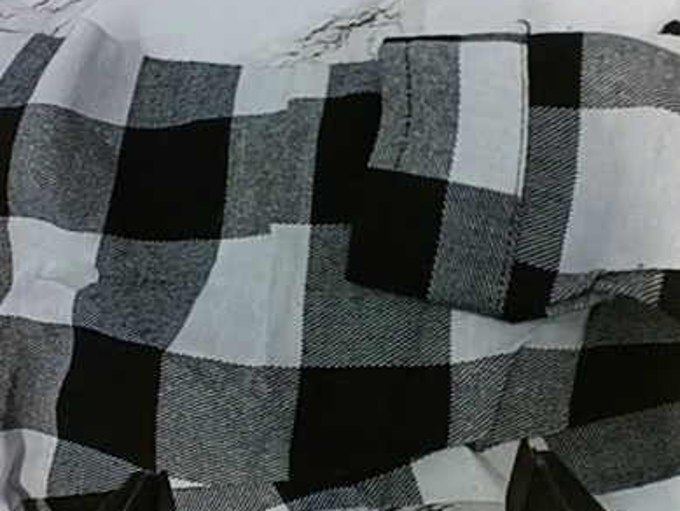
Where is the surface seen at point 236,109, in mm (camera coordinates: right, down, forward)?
(-33, -46, 187)

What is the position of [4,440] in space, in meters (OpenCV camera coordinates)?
(-0.110, 0.064, 0.173)

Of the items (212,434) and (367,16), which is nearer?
(212,434)

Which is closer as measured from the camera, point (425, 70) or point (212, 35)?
point (425, 70)

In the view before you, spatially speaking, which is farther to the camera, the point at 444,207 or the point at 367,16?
the point at 367,16

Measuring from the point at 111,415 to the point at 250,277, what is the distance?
0.200ft

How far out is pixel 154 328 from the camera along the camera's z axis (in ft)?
0.55

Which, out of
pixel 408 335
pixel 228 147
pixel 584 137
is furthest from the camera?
pixel 228 147

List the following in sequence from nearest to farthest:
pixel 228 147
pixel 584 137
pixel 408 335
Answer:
pixel 584 137 < pixel 408 335 < pixel 228 147

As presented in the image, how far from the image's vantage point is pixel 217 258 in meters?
0.18

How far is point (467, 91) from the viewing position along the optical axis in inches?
5.79

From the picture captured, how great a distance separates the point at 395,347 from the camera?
0.16 metres

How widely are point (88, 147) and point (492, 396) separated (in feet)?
0.47

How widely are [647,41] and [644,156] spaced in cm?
3.7

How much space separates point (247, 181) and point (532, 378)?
10.1 cm

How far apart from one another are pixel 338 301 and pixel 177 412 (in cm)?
5.5

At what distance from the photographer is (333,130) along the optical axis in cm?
17.2

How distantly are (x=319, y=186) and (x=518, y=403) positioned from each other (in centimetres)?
8.1

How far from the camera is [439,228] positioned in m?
0.15

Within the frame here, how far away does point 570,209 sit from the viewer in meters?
0.14

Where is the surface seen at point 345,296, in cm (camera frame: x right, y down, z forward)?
(0.1, 1.1, 16.1)

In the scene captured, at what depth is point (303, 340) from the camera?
0.527ft

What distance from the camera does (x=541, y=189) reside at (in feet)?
0.46
